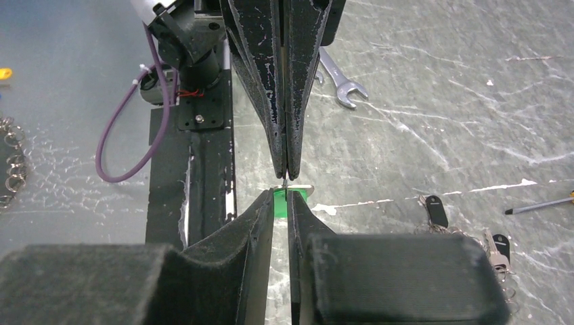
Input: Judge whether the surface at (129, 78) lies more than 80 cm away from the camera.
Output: No
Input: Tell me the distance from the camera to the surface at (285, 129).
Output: Looking through the camera, the surface at (285, 129) is about 13.3 cm away.
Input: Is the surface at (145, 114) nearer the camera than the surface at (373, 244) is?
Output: No
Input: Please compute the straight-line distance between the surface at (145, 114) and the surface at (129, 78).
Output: A string stretched from the surface at (145, 114) to the surface at (129, 78) would measure 8.2 cm.
